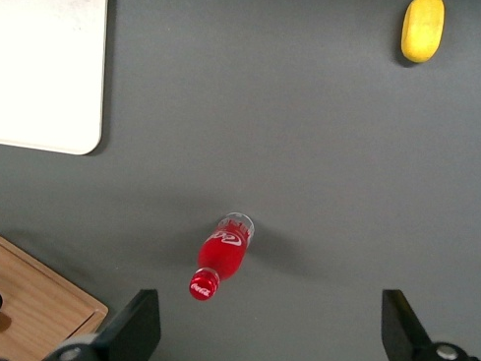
fingertip-to-red cola bottle distance	29.2 cm.
fingertip move to the yellow lemon (L/R, U/D, F/B)	Right by 17.4 cm, then up by 18.9 cm, then forward by 34.4 cm.
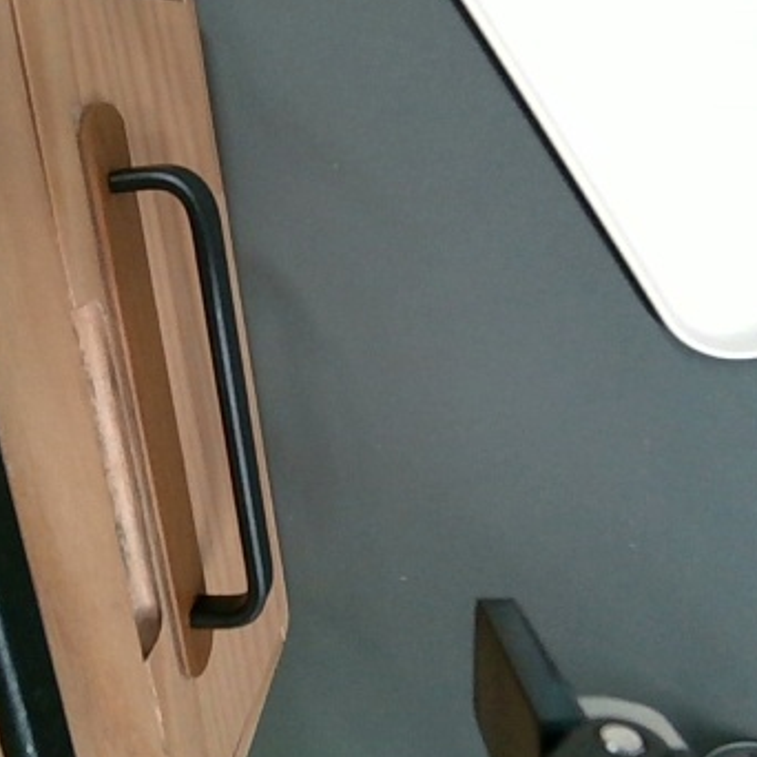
fingertip-to-tray @ x=702, y=36 distance	30.8 cm.
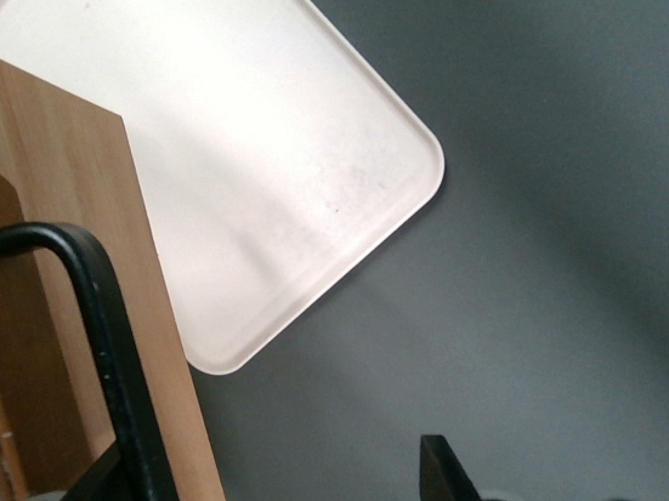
fingertip-to-black handle @ x=113, y=381 distance	5.9 cm.
